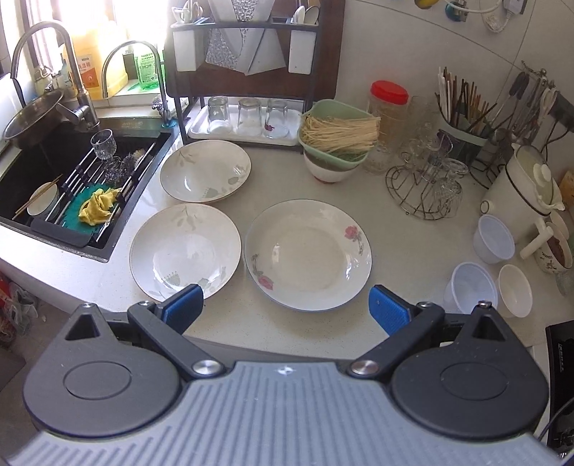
Tell me if the surface at (244, 262) is nearer to the camera than 310 millimeters. (yes/no) No.
how far apart the rose-patterned plate at (308, 253) and the surface at (150, 73)
Measure in mm. That's roughly 711 millimeters.
Depth-wise, which is further back, the chopstick holder at (462, 118) or the rose-patterned plate at (308, 253)? Looks like the chopstick holder.
I want to know how far the leaf-patterned plate at (184, 247) is from the camera. Measure in mm. 436 millimeters or so.
how far is the leaf-patterned plate at (184, 247) from the chopstick holder at (462, 118) in real life
Measure in mm. Somewhere around 688 millimeters.
Which is nearer in depth, the surface at (150, 73) or the surface at (501, 277)? That would be the surface at (501, 277).
What's the depth to the surface at (94, 86) (mm)? Estimated at 611 millimeters.
How far off is the surface at (212, 233) from whoever took this picture (mm)? It's about 448 millimeters away.
